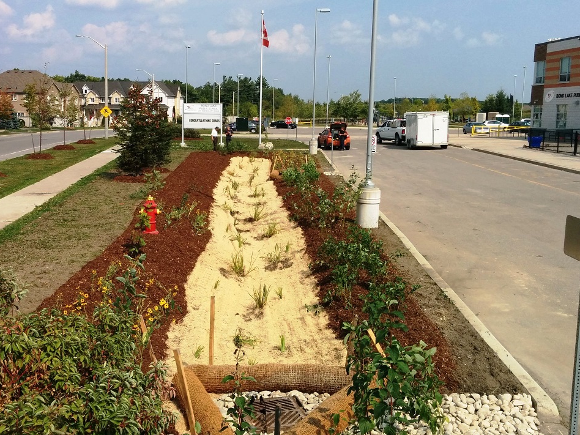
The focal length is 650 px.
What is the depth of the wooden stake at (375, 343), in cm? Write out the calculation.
Endpoints: (368, 328), (383, 356)
Actual size: about 29.7 cm
Size in pixels = sqrt((383 - 368)^2 + (356 - 328)^2) = 32 px
Depth = focal length * actual size / size in pixels = 650 * 29.7 / 32 = 603.3 cm
